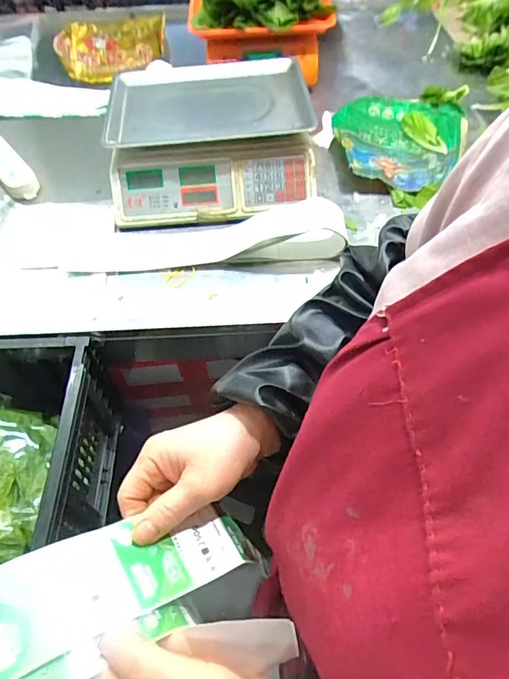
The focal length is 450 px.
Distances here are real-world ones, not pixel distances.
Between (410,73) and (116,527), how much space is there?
1144 millimetres

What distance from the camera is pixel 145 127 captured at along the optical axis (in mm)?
706

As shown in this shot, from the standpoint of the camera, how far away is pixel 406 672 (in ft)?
0.604

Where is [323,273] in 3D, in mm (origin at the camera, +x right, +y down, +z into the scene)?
(102, -99, 679)

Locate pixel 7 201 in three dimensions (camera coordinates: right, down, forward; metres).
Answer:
(-0.401, -0.223, 0.738)

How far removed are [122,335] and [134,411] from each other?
0.464 m

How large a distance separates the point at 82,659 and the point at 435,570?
0.194 meters

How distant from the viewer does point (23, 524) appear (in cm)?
52.8

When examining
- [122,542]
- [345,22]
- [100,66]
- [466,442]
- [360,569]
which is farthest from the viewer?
[345,22]

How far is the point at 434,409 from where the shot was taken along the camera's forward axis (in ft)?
0.710

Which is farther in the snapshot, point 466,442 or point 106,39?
point 106,39

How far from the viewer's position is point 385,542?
21.9cm

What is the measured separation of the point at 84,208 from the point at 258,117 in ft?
1.050

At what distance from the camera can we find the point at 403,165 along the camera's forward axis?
31.31 inches

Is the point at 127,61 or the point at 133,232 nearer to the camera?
the point at 133,232

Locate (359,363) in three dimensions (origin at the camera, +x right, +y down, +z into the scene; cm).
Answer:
(6.0, 1.4, 26.0)

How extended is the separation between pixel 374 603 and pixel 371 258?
27.2 centimetres

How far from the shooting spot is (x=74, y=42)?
1029 mm

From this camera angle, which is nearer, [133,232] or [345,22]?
[133,232]

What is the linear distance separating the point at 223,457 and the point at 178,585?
8.6 centimetres

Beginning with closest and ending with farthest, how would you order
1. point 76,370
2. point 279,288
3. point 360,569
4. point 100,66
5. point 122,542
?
1. point 360,569
2. point 122,542
3. point 76,370
4. point 279,288
5. point 100,66

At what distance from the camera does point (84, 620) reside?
25.7cm

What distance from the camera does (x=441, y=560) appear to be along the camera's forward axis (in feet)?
0.632
